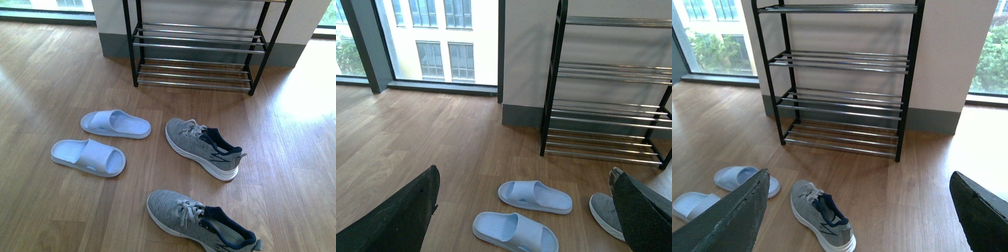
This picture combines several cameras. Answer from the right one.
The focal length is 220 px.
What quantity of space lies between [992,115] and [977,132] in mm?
230

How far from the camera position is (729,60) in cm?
170.7

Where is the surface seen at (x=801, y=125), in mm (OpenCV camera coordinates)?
(-185, -4, 1049)

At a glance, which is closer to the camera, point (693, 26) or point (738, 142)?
point (738, 142)

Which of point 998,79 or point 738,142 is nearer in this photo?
point 738,142

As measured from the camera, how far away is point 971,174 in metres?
0.799

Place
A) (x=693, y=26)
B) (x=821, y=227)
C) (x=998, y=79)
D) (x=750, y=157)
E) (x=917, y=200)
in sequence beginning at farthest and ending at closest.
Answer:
(x=693, y=26) → (x=998, y=79) → (x=750, y=157) → (x=917, y=200) → (x=821, y=227)

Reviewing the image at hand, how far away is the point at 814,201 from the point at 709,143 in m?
0.685

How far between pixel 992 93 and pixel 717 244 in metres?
1.572

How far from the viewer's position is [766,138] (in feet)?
3.341

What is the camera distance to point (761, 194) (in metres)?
0.089

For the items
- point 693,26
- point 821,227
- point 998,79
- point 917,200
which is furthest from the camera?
point 693,26

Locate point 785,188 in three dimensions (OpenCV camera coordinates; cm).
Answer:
(-19.1, 22.0, 76.2)

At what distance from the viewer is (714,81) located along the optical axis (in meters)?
1.600

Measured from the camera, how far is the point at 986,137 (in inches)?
39.06

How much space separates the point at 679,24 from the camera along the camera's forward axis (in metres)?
1.620

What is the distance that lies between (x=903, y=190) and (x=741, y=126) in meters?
0.838

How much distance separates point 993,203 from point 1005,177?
2.983ft

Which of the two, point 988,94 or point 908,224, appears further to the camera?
point 988,94

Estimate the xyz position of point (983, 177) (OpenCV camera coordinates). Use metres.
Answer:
(0.527, 0.188, 0.785)

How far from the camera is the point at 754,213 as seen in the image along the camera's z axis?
84 mm

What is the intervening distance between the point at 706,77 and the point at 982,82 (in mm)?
1902

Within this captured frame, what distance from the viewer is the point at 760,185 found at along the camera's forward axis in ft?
0.288
